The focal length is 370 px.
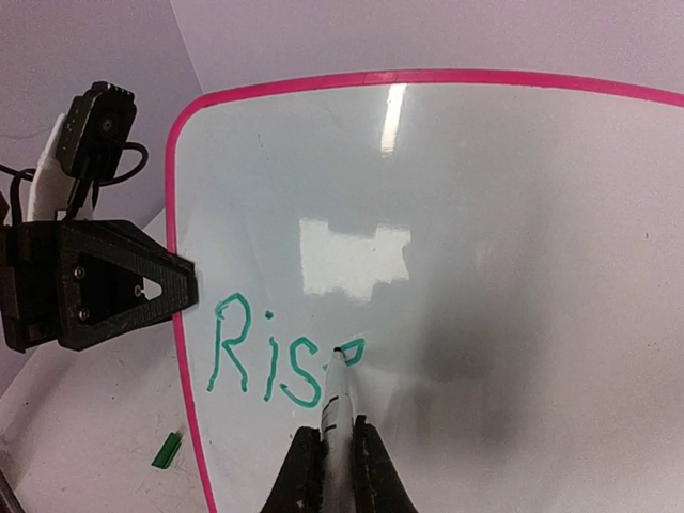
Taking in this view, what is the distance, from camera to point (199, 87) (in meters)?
0.735

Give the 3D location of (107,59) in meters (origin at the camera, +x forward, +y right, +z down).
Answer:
(0.520, -0.412, -0.363)

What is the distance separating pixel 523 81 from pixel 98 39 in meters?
0.704

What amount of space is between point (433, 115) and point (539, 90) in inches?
1.58

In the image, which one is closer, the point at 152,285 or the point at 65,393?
the point at 152,285

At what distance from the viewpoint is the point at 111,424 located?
0.346 m

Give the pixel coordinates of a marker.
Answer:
[336,390]

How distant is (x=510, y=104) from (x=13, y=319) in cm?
24.0

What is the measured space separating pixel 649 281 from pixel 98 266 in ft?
0.831

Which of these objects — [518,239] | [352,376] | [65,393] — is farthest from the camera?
[65,393]

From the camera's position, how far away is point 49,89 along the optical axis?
0.440 metres

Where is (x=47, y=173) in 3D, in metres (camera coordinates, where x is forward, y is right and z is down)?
(0.155, -0.154, -0.046)

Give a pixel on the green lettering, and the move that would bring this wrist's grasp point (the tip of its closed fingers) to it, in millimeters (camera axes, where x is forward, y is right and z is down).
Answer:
(273, 364), offset (54, -27, -7)

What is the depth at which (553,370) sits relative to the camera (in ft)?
0.396

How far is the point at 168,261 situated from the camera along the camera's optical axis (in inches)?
6.24

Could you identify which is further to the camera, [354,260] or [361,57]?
[361,57]

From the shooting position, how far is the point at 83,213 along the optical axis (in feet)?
0.610

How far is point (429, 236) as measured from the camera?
124mm

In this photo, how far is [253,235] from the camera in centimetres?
14.2
